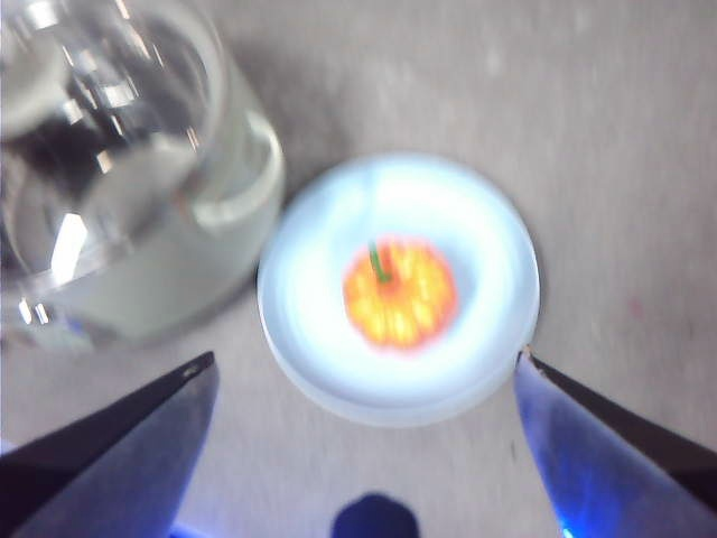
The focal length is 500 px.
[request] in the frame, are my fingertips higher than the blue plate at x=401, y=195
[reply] No.
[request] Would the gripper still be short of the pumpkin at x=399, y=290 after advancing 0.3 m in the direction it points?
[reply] No.
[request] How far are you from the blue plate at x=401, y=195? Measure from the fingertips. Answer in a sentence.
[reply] From the fingertips, the distance to the blue plate at x=401, y=195 comes to 11 in.
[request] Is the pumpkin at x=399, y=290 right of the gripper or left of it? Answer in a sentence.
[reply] For alignment with the pumpkin at x=399, y=290, the direction of travel is right.
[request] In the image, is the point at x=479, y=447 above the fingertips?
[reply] No.
